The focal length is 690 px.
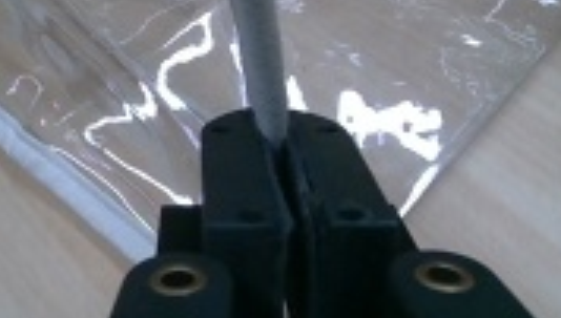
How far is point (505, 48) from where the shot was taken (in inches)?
9.49

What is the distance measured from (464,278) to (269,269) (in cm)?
2.1

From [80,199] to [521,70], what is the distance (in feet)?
0.50

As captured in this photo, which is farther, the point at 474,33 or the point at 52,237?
the point at 474,33

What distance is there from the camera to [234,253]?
7.8 cm

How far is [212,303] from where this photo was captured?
0.07m

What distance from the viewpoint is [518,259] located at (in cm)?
20.4

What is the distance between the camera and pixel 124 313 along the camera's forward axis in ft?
0.22

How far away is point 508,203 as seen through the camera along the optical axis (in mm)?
213

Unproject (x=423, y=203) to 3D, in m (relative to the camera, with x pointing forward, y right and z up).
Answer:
(0.214, 0.043, -0.013)

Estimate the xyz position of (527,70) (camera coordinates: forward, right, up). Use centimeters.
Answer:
(23.6, 8.2, 3.0)

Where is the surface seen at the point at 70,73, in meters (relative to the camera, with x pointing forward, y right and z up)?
(0.241, -0.076, 0.031)

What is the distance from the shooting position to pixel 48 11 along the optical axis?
0.840 ft

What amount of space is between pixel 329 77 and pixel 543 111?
6.9 cm

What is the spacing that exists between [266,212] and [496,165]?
15.5 cm

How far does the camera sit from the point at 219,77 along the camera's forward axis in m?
0.24

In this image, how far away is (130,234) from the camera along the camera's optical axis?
0.690ft

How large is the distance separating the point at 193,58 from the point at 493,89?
102mm

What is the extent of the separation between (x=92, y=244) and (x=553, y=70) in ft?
0.53
